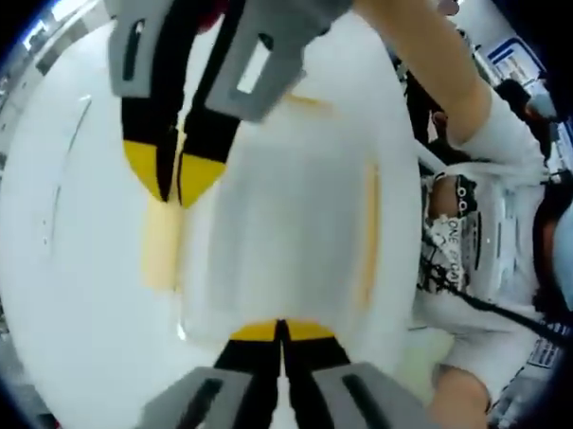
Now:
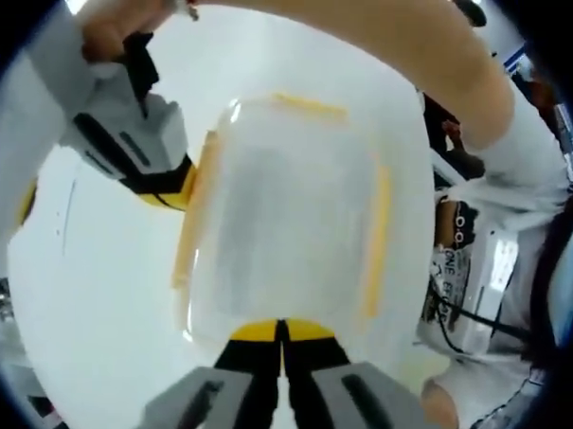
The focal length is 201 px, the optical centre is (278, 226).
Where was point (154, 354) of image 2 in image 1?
[147, 361]
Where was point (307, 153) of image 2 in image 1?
[295, 146]
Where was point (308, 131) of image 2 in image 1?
[295, 124]
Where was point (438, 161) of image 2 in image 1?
[422, 151]
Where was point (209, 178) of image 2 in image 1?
hidden
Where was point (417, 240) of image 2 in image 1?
[406, 229]
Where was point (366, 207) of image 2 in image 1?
[355, 199]
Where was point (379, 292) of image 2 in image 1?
[372, 282]
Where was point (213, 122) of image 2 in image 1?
hidden
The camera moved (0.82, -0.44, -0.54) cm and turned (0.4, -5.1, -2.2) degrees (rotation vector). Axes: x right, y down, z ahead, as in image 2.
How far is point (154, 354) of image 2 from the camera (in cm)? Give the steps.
In image 1: (147, 361)
Lens distortion: too large to triangulate
Depth by eye: about 18.1 cm
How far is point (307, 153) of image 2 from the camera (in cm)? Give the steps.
In image 1: (295, 146)
Lens distortion: small
With the camera's turn undone = (295, 146) rotated by (-0.4, 5.1, 2.2) degrees = (316, 148)
Disparity in x = 316 - 307 = 9 px, too small to triangulate
Depth by eye: about 21.3 cm
